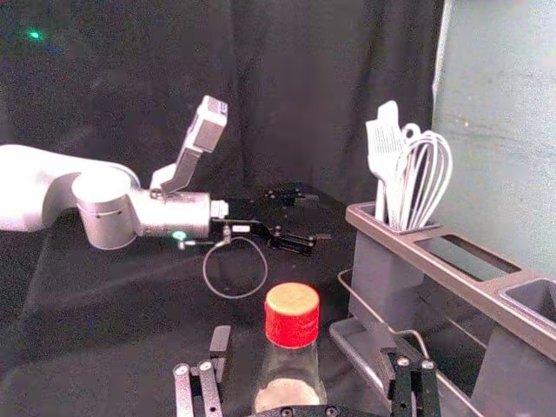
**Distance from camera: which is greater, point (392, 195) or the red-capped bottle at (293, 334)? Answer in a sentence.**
Comparing the red-capped bottle at (293, 334) and point (392, 195), the more distant object is point (392, 195).

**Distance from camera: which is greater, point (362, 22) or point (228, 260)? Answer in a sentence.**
Comparing point (228, 260) and point (362, 22), the more distant object is point (362, 22).

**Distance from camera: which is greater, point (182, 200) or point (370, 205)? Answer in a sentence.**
Comparing point (370, 205) and point (182, 200), the more distant object is point (182, 200).

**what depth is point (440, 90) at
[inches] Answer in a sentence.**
The range from the camera to point (440, 90) is 33.8 inches.

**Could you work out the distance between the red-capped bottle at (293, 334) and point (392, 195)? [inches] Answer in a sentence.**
Point (392, 195) lies at a distance from the red-capped bottle at (293, 334) of about 6.8 inches.

